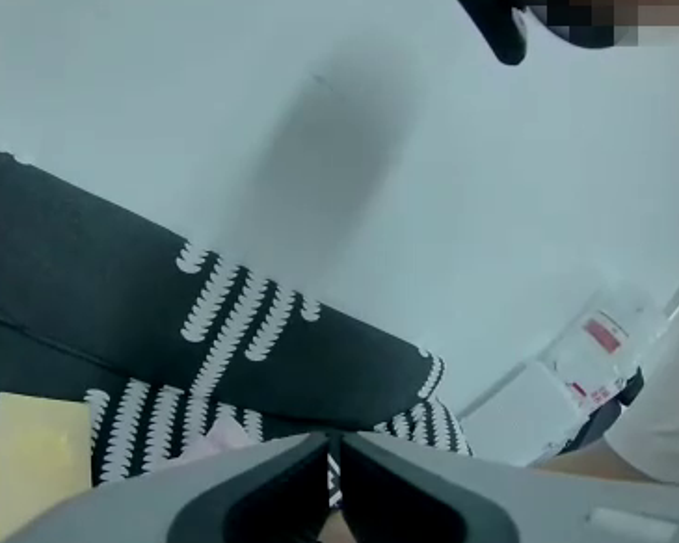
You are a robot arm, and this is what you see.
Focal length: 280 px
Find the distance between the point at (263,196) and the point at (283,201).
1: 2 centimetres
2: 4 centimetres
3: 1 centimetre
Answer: 2
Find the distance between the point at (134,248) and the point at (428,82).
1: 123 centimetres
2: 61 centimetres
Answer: 2
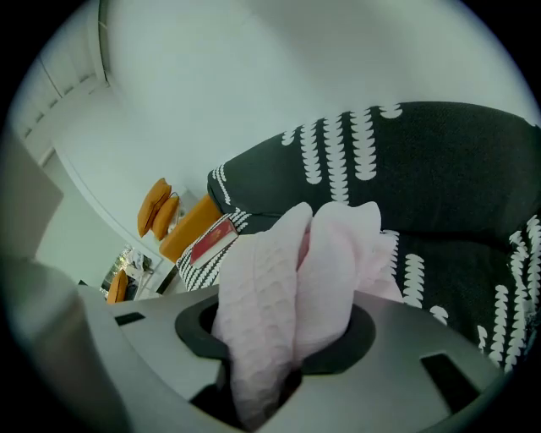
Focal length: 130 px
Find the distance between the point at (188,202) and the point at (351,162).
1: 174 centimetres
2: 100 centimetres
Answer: 1
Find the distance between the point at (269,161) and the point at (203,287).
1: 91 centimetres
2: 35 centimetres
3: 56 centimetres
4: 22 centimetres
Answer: 3
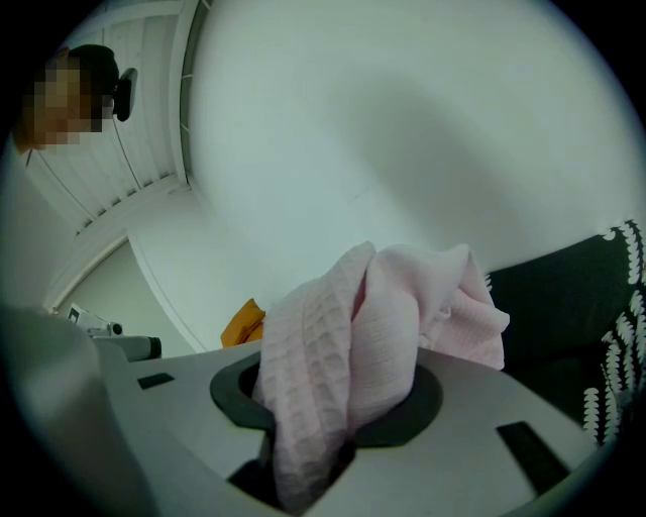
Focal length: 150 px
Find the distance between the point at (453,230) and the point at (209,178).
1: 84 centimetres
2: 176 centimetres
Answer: 2
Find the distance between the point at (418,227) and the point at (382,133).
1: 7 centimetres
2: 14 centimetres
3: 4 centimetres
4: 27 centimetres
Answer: 4
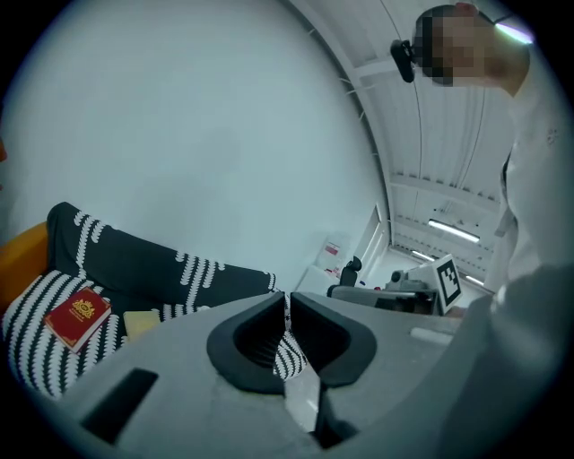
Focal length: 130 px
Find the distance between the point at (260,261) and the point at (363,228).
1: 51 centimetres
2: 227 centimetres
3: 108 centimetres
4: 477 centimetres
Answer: 2
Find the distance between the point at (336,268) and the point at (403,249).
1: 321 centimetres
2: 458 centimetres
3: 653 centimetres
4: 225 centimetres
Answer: 3
